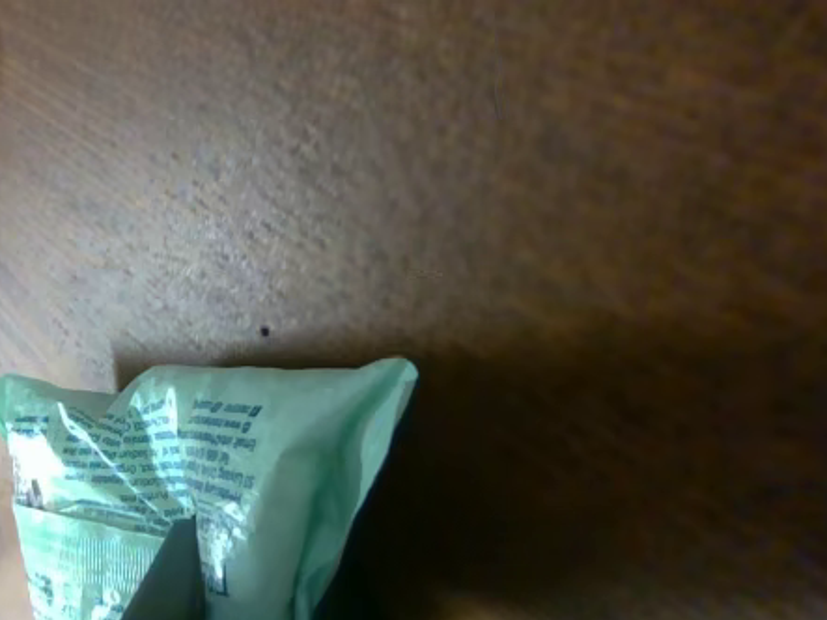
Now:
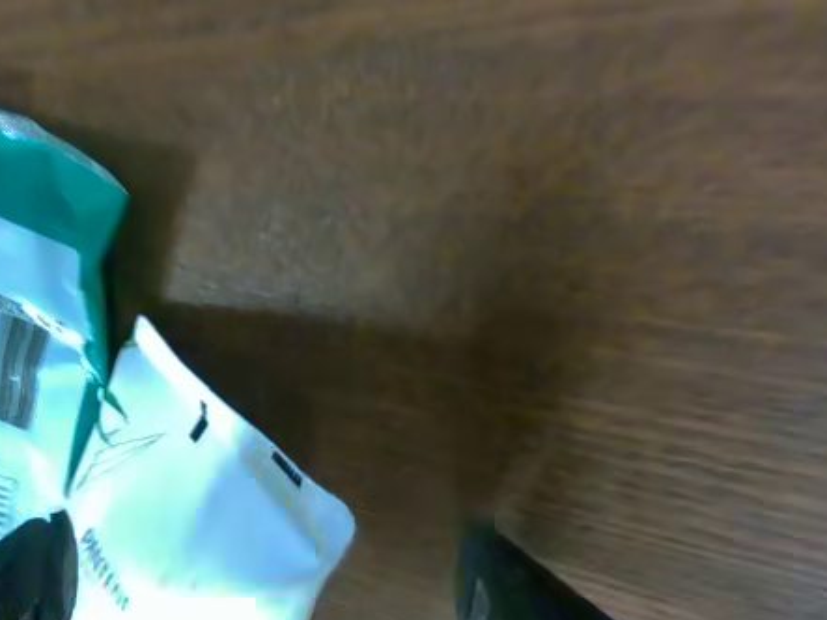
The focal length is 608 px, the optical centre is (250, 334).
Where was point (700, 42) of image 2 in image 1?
out of view
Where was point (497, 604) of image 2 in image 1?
on the gripper
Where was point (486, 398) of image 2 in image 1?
out of view
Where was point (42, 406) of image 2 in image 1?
out of view
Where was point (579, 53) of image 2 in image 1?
out of view
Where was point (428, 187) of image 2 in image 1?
out of view
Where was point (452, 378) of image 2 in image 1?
out of view
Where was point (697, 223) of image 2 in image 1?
out of view
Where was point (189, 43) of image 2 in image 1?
out of view
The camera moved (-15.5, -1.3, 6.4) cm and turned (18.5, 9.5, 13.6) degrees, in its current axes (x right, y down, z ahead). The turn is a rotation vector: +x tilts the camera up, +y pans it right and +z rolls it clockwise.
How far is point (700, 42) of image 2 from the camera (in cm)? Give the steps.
In image 1: out of view, so can't triangulate
Depth ≈ 7.9 cm
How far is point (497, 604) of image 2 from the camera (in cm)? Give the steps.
In image 1: it moves with the camera, so can't triangulate
Depth ≈ 7.8 cm
